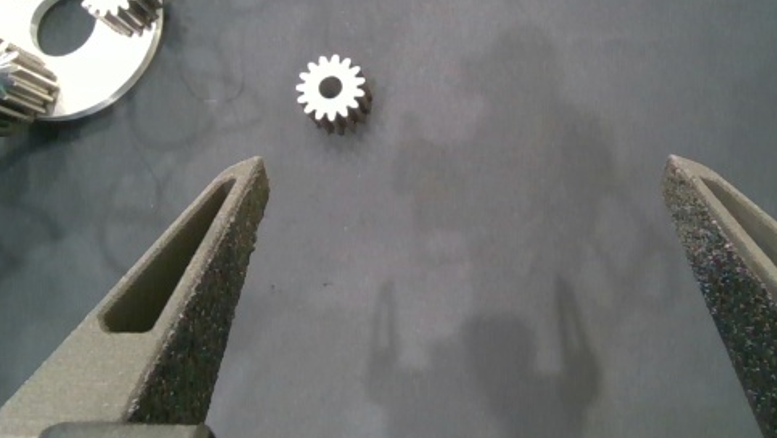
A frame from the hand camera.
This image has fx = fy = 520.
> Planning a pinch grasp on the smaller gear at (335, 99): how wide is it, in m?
About 0.045 m.
